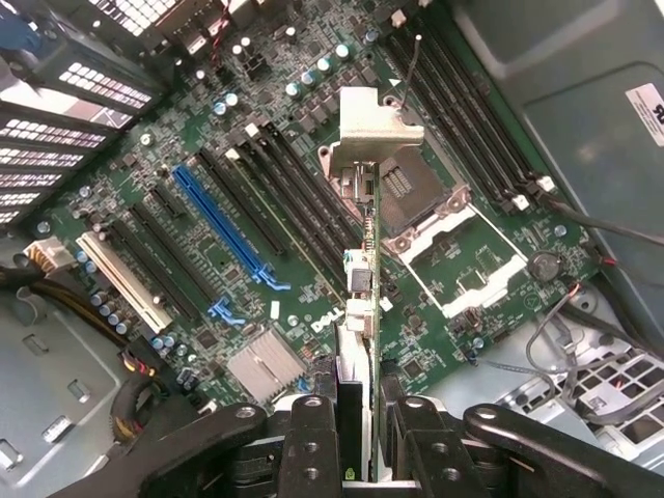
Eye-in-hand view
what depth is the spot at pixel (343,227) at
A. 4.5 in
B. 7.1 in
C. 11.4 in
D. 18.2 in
C
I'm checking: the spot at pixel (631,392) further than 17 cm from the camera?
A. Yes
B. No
A
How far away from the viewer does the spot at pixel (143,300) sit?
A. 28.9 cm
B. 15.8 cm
A
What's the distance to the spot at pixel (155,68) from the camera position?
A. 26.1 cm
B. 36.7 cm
A
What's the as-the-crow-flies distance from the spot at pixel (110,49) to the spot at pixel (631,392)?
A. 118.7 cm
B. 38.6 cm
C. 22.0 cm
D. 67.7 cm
B
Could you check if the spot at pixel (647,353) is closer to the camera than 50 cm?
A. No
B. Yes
B
